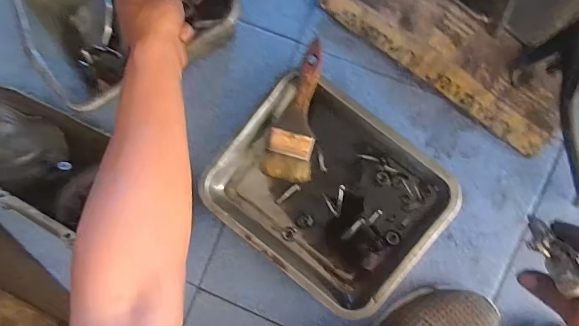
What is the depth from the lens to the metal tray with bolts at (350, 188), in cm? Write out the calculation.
Edge pixels: (245, 123), (418, 262)
Physical size parallel to the image plane ≈ 31.4 cm
Apparent size = √((418 − 245)² + (262 − 123)²) = 222 px
Focal length ≈ 370 px
Distance from the camera = focal length × physical size / apparent size = 370 × 31.4 / 222 = 52.3 cm
